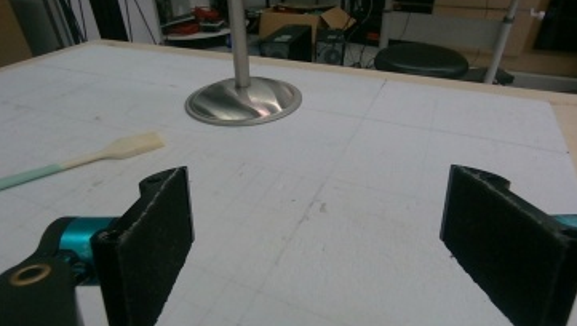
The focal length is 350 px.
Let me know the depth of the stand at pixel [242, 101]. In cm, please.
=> 42.2 centimeters.
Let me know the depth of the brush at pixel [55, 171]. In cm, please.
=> 31.8 centimeters.
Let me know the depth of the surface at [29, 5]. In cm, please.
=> 194.2 centimeters.
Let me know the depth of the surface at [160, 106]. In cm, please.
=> 43.7 centimeters.
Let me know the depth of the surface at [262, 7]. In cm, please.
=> 344.0 centimeters.
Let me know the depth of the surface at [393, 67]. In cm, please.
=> 118.1 centimeters.
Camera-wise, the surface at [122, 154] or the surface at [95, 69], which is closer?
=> The surface at [122, 154].
